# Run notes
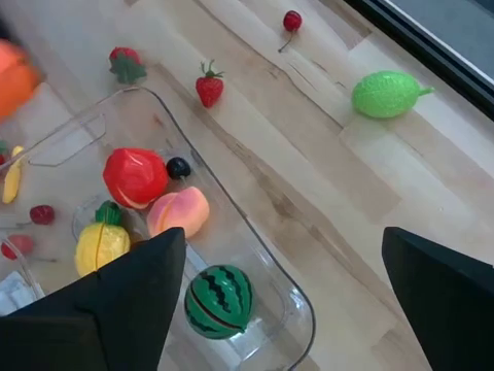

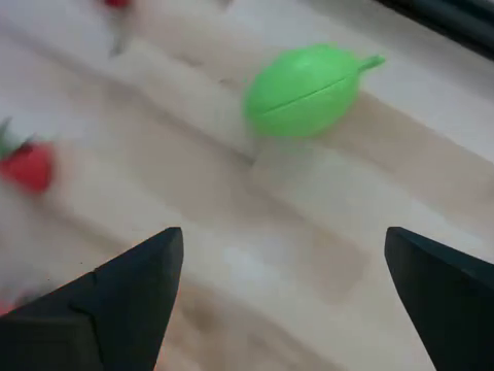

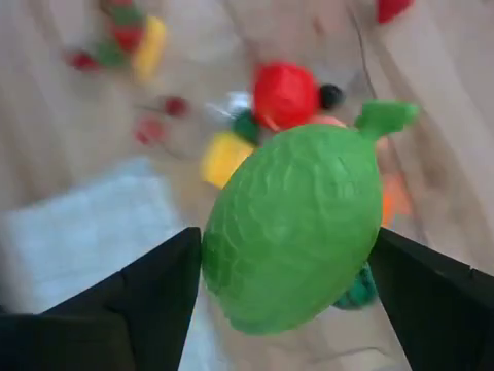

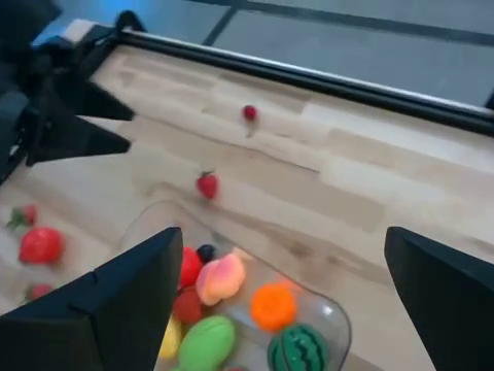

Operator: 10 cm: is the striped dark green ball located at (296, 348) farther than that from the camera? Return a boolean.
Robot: True
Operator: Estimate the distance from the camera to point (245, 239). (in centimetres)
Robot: 45
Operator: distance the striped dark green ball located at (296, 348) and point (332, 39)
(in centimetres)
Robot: 173
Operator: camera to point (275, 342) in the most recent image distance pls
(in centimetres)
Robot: 33
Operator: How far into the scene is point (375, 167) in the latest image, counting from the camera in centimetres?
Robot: 44
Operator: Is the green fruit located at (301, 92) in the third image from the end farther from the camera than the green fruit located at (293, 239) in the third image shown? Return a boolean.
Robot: True
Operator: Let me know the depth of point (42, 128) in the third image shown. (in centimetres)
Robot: 40
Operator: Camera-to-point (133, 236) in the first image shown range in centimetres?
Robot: 36
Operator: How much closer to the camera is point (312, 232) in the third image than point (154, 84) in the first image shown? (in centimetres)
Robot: 33
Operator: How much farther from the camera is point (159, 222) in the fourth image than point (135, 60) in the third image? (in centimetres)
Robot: 13
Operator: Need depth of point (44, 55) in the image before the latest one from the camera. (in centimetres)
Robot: 40
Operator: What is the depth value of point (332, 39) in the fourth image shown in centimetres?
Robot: 173
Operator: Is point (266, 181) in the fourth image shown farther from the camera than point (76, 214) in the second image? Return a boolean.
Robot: True
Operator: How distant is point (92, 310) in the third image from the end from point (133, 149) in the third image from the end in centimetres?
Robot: 20
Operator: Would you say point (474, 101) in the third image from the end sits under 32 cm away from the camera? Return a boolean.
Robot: True
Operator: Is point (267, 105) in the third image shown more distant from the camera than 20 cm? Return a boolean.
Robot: True
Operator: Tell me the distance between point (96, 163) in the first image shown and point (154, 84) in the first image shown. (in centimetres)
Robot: 12
